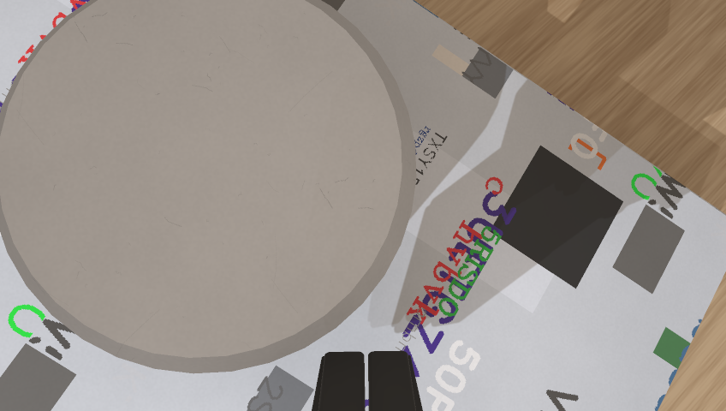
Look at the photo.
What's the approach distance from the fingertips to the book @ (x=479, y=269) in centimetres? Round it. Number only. 4
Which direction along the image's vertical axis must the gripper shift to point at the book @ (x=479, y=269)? up
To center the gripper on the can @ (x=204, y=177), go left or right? left
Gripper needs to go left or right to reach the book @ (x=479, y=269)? right
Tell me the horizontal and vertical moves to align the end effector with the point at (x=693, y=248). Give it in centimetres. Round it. right 10, then up 1
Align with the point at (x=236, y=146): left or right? left
